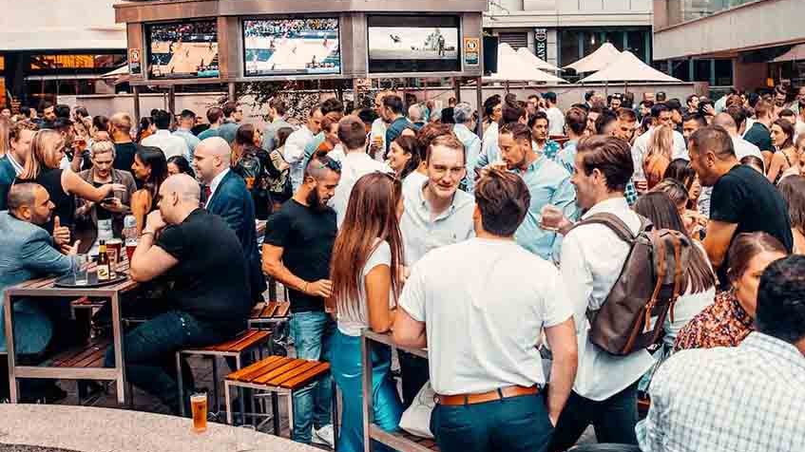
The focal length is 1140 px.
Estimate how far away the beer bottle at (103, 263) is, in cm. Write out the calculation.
Edge pixels: (101, 241), (104, 280)
True size ≈ 25.4 cm
Size in the image = √((104 - 101)² + (280 - 241)²) = 39 px
Distance from the camera = focal length × true size / size in the image = 1140 × 25.4 / 39 = 742.5 cm
